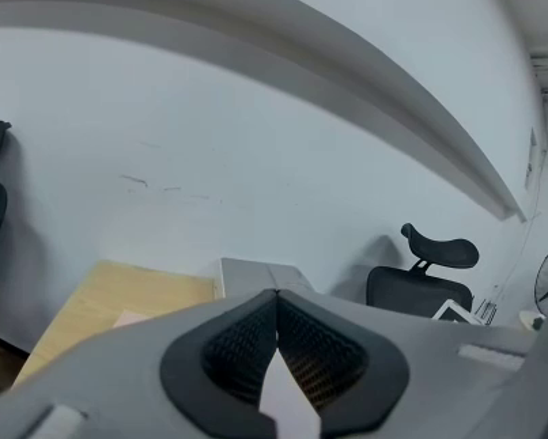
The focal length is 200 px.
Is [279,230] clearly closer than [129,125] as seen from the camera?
No

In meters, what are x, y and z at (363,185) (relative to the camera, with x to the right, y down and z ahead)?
(0.334, -0.122, 0.716)

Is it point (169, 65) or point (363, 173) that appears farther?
point (363, 173)

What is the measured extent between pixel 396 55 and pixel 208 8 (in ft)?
1.832

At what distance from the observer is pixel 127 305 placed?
43.3 centimetres

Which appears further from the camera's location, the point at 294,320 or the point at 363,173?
the point at 363,173

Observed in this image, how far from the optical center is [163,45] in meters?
0.395

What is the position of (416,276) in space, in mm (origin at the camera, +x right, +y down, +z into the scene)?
(602, 258, 767)

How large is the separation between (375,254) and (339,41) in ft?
2.698

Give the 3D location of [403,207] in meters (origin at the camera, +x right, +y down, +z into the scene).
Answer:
(0.576, -0.043, 0.825)

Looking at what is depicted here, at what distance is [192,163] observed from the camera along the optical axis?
52.4 cm

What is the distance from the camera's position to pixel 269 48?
1.550 feet

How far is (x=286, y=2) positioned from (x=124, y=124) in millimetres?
515

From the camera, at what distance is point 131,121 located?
44.1cm

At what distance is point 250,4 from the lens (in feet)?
1.153

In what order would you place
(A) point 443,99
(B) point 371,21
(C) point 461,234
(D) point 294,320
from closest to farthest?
1. (D) point 294,320
2. (B) point 371,21
3. (A) point 443,99
4. (C) point 461,234

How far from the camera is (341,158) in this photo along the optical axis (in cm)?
65.2

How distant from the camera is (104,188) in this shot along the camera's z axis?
47.3cm

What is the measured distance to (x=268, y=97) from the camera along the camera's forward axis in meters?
0.522

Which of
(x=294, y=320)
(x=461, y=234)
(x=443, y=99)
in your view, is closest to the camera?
(x=294, y=320)

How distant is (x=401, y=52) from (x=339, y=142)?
13.65 inches

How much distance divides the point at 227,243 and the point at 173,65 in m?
0.537

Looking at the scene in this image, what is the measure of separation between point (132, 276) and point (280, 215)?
482 mm
